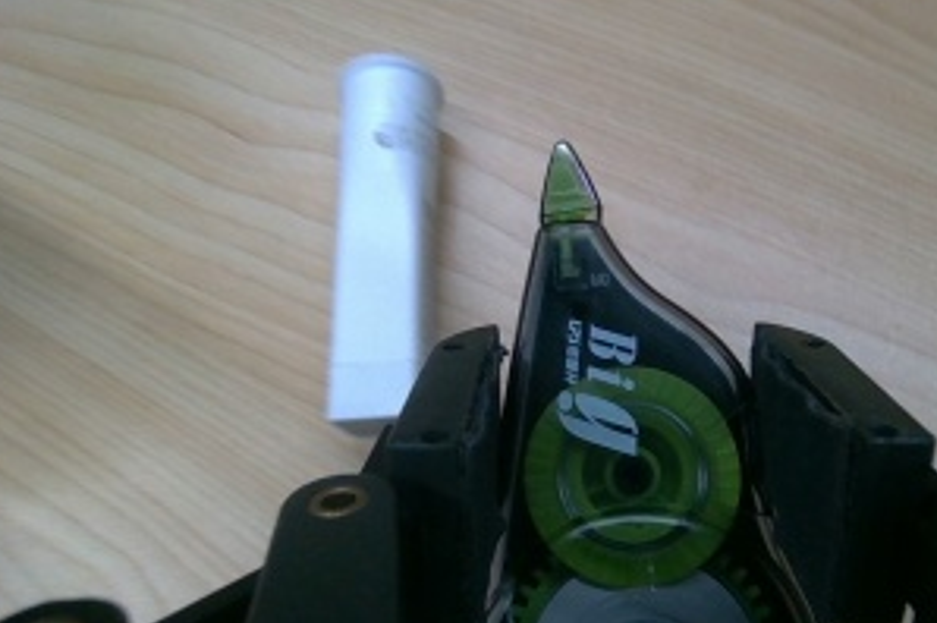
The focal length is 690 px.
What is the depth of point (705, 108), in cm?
19.0
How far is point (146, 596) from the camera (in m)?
0.145
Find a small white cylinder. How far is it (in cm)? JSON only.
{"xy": [391, 86], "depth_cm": 16.3}
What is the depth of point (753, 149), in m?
0.185
